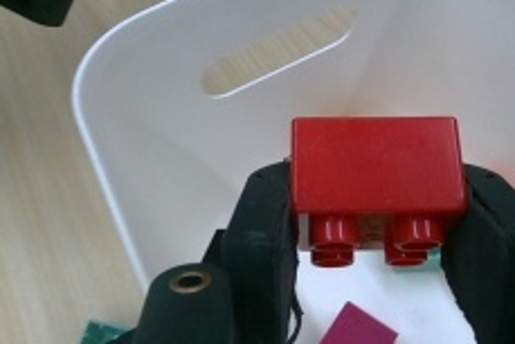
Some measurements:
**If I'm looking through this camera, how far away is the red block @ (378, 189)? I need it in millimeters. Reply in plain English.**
The red block @ (378, 189) lies at roughly 88 millimeters from the camera.

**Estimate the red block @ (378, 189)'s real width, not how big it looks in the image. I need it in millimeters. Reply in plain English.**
The red block @ (378, 189) is roughly 31 millimeters across.

